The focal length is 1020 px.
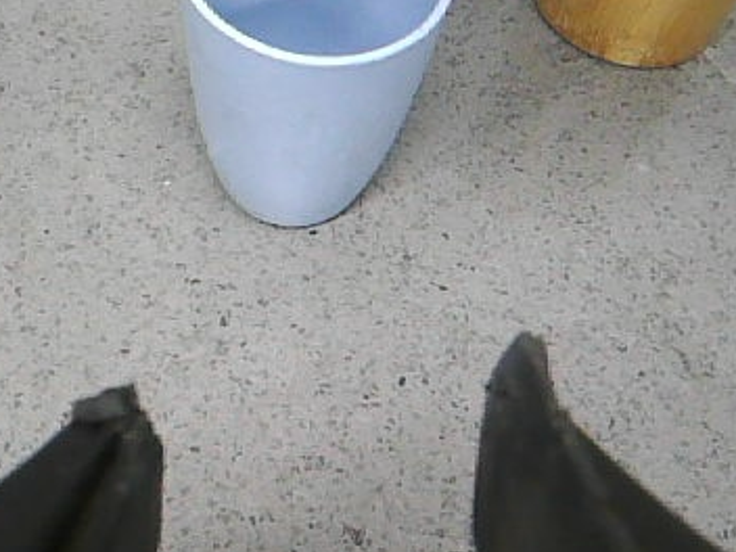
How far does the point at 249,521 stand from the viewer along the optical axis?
1.017ft

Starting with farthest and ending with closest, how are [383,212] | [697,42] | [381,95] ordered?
[697,42] → [383,212] → [381,95]

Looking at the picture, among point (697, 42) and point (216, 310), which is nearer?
point (216, 310)

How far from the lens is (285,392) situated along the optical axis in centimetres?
33.2

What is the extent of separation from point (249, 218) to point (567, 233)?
116 mm

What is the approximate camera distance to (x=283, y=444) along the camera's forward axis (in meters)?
0.323

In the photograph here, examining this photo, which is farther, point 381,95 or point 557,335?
point 557,335

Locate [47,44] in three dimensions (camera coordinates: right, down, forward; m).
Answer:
(-0.123, -0.088, 0.387)

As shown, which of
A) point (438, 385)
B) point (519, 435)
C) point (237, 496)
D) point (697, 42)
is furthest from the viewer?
point (697, 42)

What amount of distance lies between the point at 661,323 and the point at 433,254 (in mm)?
83

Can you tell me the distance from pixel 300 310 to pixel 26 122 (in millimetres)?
124

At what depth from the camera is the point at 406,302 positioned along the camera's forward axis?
0.353 m

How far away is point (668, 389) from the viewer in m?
0.351

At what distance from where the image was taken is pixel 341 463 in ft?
1.059

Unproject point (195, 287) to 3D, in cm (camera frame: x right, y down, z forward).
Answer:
(-5.8, 0.4, 34.5)

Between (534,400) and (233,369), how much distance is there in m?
0.229

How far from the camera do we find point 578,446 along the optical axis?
4.03 inches

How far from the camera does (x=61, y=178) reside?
1.178 ft

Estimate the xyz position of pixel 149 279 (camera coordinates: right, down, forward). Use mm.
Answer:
(-74, 1, 344)

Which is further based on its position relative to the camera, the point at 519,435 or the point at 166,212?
the point at 166,212

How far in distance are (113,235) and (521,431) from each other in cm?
26.1

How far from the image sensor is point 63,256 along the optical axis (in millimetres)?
344

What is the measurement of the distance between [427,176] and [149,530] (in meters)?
0.278
